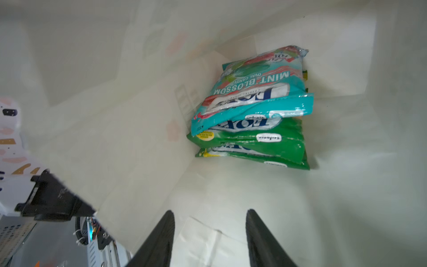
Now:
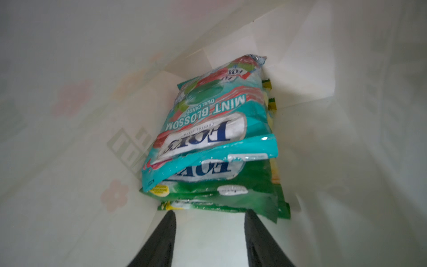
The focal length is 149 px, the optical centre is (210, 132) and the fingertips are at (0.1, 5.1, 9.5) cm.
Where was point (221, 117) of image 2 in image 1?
[267, 86]
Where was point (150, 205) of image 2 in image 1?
[190, 151]
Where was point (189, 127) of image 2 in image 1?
[236, 93]
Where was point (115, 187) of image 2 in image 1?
[173, 125]
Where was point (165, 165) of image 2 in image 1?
[215, 115]
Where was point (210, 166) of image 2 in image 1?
[250, 122]
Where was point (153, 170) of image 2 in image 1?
[203, 119]
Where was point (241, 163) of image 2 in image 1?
[278, 120]
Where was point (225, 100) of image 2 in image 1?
[271, 74]
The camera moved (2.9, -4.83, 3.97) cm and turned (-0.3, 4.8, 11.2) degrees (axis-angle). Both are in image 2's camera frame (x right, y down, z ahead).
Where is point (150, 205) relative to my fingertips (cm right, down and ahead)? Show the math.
Match in image 1: (190, 151)
Lens distortion: small
Without the rotation = (190, 151) rotated by (0.3, -4.8, -11.2) degrees = (181, 155)
Shift in y = 155 - 205 = -50 px
Pixels from centre = 155 - 132 = 23 px
Depth = (focal length * move down - pixels from centre * move ahead) / shift = (149 * (-4.83) - 23 * 3.97) / (-50) = (-719.67 - 91.31) / (-50) = -810.98 / (-50) = 16.2 cm
Right of the camera: about -6.5 cm
Down from the camera: about 7.3 cm
From the fingertips = (right, down, depth) - fingertips = (-6.5, 7.3, 16.2) - (0.1, 5.1, 9.5) = (-6.6, 2.2, 6.7) cm
Between the fingers? no
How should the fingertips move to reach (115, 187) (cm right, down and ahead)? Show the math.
Match in image 1: (173, 125)
Lens distortion: small
Without the rotation = (173, 125) rotated by (0.3, -4.8, -11.2) degrees = (159, 133)
Shift in y = 133 - 187 = -54 px
Pixels from centre = 133 - 132 = 1 px
Depth = (focal length * move down - pixels from centre * move ahead) / shift = (149 * (-4.83) - 1 * 3.97) / (-54) = (-719.67 - 3.97) / (-54) = -723.64 / (-54) = 13.4 cm
Right of the camera: about -8.5 cm
Down from the camera: about 4.6 cm
From the fingertips = (right, down, depth) - fingertips = (-8.5, 4.6, 13.4) - (0.1, 5.1, 9.5) = (-8.6, -0.5, 3.9) cm
Between the fingers? no
